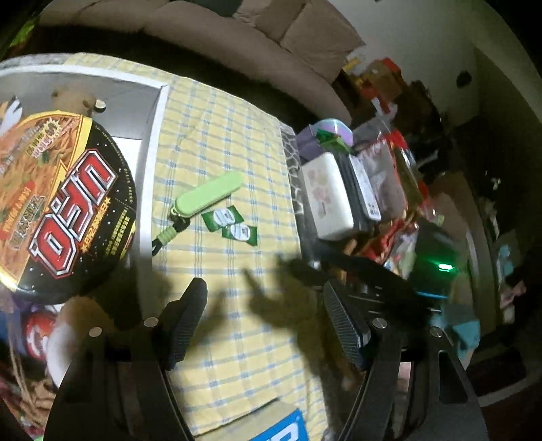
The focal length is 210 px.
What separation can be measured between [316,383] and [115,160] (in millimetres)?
435

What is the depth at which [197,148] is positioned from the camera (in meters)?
0.302

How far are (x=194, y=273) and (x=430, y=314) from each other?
0.247m

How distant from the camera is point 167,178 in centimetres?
25.2

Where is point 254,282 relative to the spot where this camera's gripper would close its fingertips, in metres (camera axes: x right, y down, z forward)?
(-0.016, 0.046, 0.162)

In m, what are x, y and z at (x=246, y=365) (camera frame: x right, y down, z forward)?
(-0.026, 0.187, 0.235)

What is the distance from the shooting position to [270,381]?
0.243 meters

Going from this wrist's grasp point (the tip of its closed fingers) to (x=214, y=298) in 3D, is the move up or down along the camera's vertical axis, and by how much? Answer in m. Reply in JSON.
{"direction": "down", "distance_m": 0.056}

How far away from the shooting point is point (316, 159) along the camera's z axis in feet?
1.354

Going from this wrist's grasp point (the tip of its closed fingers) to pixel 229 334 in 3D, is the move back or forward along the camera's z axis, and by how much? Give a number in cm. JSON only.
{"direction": "forward", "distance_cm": 10.9}

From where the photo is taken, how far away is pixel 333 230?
378 millimetres

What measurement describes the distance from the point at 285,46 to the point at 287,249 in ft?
4.241

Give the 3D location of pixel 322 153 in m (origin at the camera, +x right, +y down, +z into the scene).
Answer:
(0.124, -0.160, 0.435)

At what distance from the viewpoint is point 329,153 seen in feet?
1.314

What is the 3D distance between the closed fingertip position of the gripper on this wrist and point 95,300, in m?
0.116

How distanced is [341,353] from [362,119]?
53.87 inches

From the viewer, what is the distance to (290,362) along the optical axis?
0.277m

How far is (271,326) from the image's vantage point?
0.927 ft

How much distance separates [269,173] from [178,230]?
222mm

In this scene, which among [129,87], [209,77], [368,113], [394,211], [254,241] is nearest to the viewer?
[129,87]

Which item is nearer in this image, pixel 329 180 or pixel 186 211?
pixel 186 211

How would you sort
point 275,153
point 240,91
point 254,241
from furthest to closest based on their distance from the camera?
point 240,91, point 275,153, point 254,241

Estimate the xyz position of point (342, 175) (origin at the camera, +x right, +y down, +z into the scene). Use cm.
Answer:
(15.0, -9.8, 38.4)

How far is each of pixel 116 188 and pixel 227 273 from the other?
0.572 feet

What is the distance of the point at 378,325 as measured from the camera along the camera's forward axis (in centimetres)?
7.0

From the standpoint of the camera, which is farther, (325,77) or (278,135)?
(325,77)

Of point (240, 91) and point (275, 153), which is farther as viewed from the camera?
point (240, 91)
